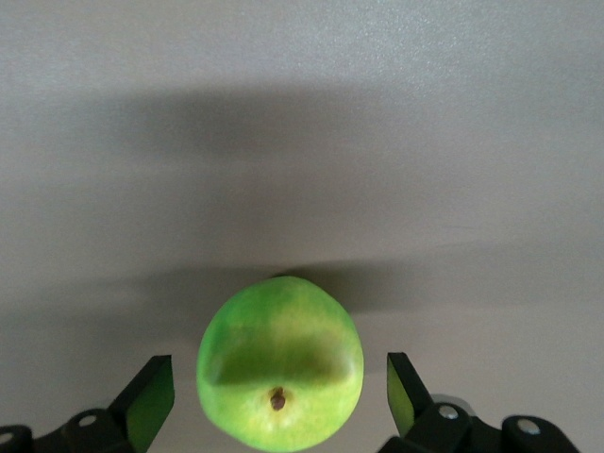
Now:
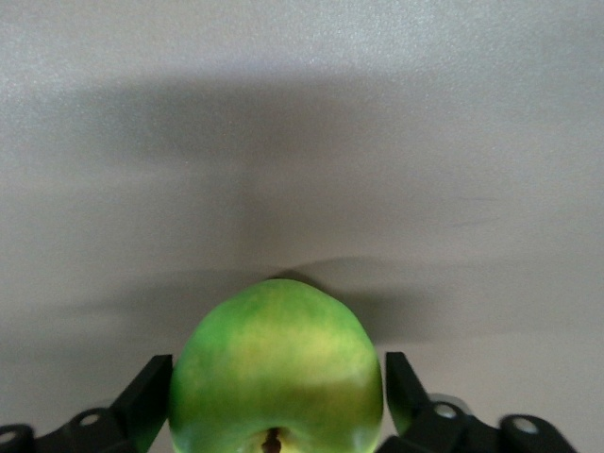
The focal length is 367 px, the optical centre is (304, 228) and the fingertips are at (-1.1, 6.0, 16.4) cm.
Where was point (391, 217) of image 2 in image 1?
[383, 211]
